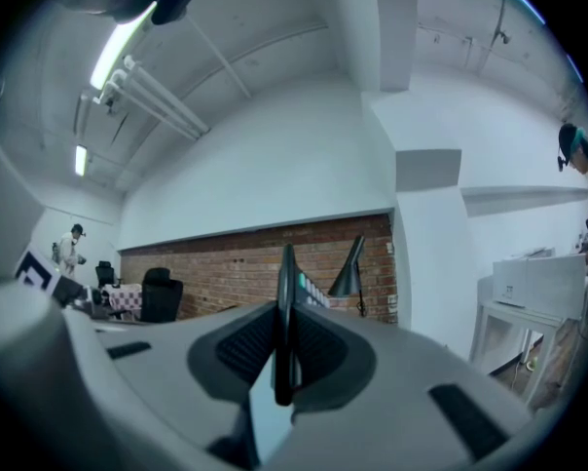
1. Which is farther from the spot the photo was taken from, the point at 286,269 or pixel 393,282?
Pixel 393,282
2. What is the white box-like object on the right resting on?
It is resting on a white table.
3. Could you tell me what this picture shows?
It is a wide, fisheye view from a gripper in a white-walled room with a strip of exposed brick, a dark lamp, office chairs, a white table on the right, and people near the edges.
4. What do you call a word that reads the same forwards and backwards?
A palindrome
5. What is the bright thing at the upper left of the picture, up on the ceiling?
It is a long, glowing tube-style light.
